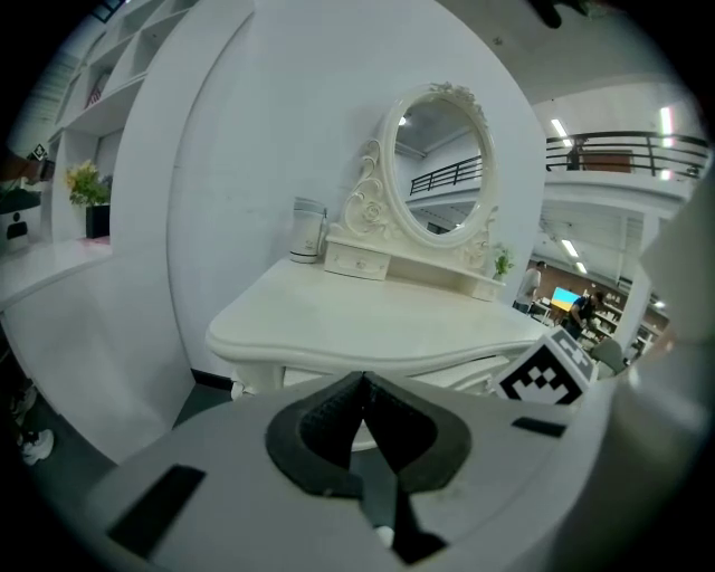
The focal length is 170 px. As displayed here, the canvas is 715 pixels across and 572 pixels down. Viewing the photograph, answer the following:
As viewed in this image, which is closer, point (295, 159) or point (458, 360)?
point (458, 360)

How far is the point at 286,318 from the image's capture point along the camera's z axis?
0.195 metres

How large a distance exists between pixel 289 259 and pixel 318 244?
102 mm

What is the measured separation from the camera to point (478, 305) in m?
0.490

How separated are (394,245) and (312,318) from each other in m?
0.441

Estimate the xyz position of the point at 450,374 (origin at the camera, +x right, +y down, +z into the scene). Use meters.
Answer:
(0.129, 0.125, 0.203)

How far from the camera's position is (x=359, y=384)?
9.4cm

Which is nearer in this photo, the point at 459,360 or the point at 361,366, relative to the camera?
the point at 361,366

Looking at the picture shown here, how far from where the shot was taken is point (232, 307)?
18.1 cm

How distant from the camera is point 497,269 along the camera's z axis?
65.5cm

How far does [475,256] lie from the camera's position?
646 mm

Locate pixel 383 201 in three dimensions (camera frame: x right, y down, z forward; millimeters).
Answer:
(79, -273, 506)

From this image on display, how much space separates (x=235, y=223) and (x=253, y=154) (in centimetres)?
24.0

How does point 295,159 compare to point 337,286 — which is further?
point 295,159

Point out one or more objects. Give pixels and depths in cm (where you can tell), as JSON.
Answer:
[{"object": "jar", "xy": [308, 230], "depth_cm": 44.4}, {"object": "oval mirror", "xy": [441, 167]}, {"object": "table", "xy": [369, 318], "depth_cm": 24.8}]

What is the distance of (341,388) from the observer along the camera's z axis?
0.081 meters

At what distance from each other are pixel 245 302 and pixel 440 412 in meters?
0.241

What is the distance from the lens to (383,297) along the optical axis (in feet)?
1.159
